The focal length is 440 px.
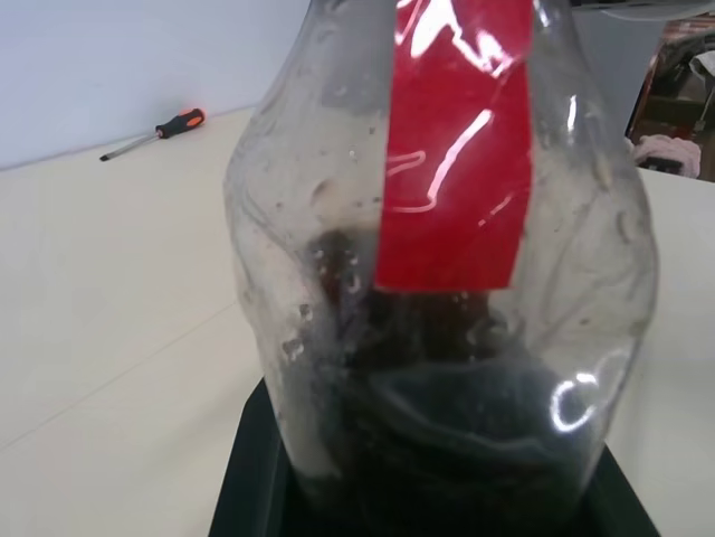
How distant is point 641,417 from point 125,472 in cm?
29.1

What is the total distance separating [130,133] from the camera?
0.645 metres

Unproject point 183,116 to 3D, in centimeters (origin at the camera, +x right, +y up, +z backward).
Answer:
(-26.3, 23.3, -65.7)

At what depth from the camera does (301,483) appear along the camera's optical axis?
0.063 meters

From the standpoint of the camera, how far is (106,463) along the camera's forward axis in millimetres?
224

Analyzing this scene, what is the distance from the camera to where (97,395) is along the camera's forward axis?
0.259 meters

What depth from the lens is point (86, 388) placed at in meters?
0.262

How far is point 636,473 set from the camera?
0.229m

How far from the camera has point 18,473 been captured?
0.716 feet

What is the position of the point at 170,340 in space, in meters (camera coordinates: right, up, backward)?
(-0.128, -0.048, -0.298)

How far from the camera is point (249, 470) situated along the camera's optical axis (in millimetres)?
62

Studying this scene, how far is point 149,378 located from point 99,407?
3.0 cm

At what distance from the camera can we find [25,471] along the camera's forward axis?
219mm

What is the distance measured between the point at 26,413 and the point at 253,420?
0.254m

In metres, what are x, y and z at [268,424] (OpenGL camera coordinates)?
(-0.013, -0.023, -0.066)
